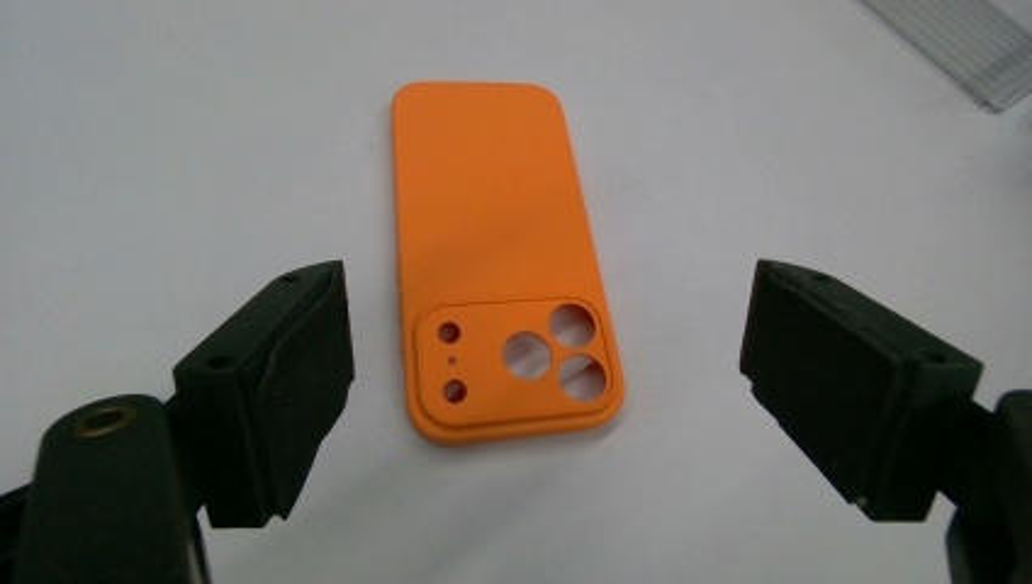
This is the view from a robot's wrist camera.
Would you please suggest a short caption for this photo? Phone case between gripper fingers
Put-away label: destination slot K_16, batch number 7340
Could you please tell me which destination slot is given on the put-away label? The destination slot on the label is K_16.
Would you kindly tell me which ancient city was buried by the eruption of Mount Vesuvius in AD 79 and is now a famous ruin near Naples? That city was Pompeii, though nearby Herculaneum was buried as well.
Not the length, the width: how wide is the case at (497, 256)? approx. 3.0 in
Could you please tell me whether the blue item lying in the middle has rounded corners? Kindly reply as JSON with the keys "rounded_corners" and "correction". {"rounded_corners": true, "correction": "The item in the middle is orange, not blue."}
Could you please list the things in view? Orange phone case, two dark gripper fingers, clear ribbed object, white surface
